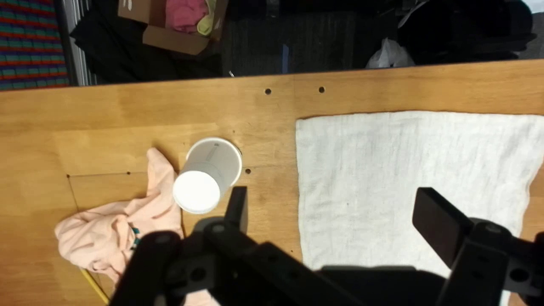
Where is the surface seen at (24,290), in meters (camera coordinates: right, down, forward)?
(-0.483, 0.266, 0.608)

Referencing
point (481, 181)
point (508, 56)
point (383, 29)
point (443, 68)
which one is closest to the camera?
point (443, 68)

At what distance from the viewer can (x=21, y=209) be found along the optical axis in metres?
0.554

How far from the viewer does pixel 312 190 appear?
0.516 metres

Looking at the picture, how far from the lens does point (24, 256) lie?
0.584m

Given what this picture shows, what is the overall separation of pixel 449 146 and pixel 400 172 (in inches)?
3.23

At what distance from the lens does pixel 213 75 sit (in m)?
1.350

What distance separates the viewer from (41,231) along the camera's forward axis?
0.567 meters

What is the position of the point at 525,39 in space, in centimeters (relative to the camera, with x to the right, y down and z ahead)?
(71.3, -32.4, 88.0)

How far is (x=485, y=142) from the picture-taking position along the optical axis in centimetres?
47.6

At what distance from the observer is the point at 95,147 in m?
0.515

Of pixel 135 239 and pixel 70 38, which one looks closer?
pixel 135 239

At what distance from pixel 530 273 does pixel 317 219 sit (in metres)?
0.426

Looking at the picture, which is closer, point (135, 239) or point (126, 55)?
point (135, 239)

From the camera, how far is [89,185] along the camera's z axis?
0.534 meters

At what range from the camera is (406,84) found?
460 millimetres

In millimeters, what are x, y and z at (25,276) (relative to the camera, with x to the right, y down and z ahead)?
(-474, 233, 598)

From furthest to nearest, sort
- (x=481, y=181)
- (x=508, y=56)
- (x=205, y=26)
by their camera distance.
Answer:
(x=205, y=26)
(x=508, y=56)
(x=481, y=181)

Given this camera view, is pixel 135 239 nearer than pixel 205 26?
Yes

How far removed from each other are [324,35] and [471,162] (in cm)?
103.4

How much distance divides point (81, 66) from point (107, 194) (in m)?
1.021

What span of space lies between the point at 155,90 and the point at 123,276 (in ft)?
1.434

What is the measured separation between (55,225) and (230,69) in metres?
1.010
